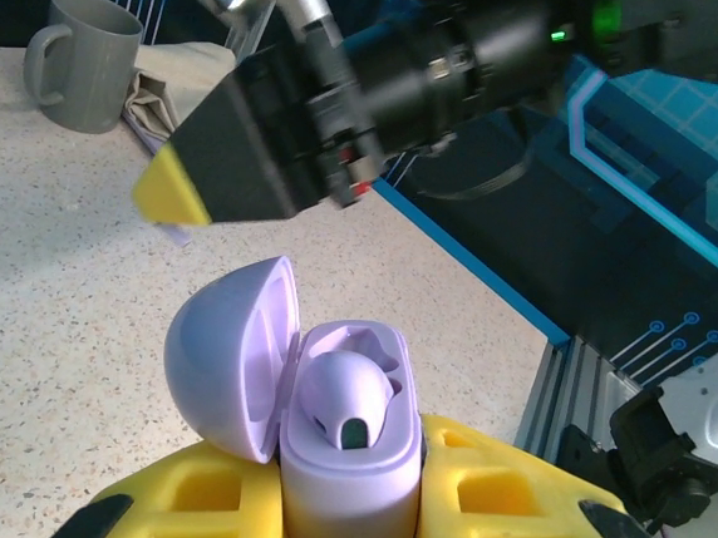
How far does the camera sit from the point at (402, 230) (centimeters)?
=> 70.5
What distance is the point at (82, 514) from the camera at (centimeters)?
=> 5.7
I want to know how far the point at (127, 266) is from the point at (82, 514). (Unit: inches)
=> 15.4
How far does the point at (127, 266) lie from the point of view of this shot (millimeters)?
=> 412
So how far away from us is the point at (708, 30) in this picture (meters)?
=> 0.184
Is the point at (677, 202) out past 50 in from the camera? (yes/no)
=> No
